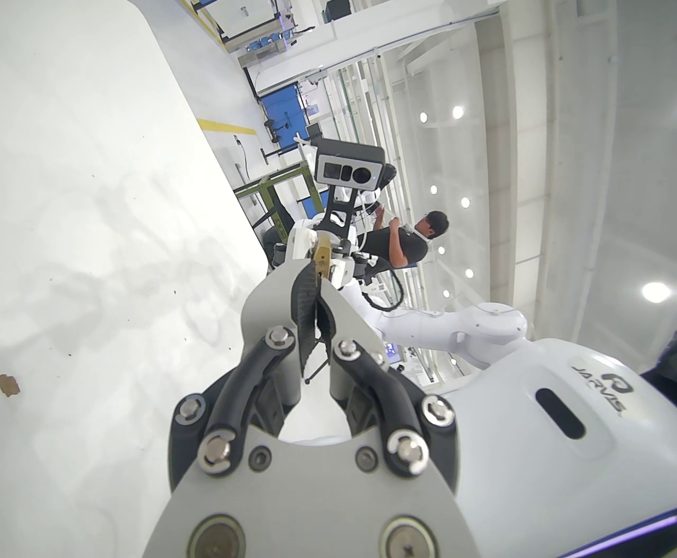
sensor-to-surface at 210,105 distance:
2.63 m.
distance from camera to the brass padlock @ 322,255:
0.16 m.
the surface at 301,11 distance from viewpoint:
4.15 m.
the surface at 525,108 z distance from camera:
2.78 m.
the surface at 74,321 z-depth:
0.18 m.
closer to camera (the surface at 560,240 vs the surface at 574,62):
The surface at 574,62.
estimated 3D distance, the brass padlock @ 322,255 to the surface at 560,240:
4.46 m.
